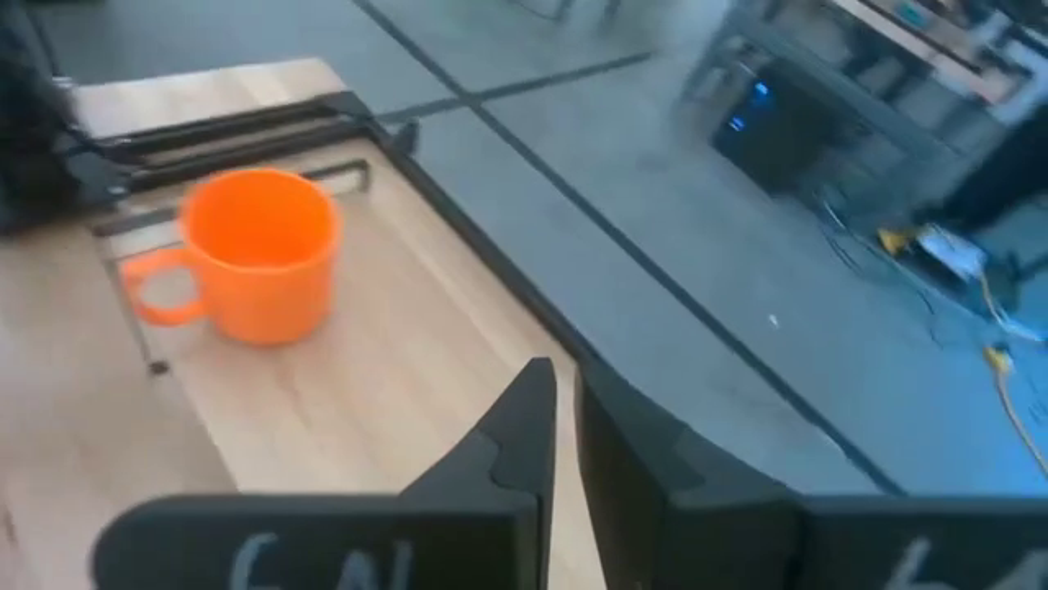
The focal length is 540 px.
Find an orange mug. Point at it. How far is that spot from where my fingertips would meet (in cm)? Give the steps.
Where the fingertips would meet: pixel (574, 388), depth ~ 10.9 cm
Orange mug: pixel (259, 222), depth ~ 36.2 cm
Ahead = object depth - fingertip depth = 36.2 - 10.9 = 25.3 cm
Right of the fingertips ~ -18.8 cm
Down from the fingertips ~ -6.9 cm
Straight-line distance = sqrt(ahead**2 + right**2 + down**2) = sqrt(25.3**2 + (-18.8)**2 + (-6.9)**2) = 32.3 cm
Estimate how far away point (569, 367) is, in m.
0.61
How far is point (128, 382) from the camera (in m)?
0.46
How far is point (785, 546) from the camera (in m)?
0.04
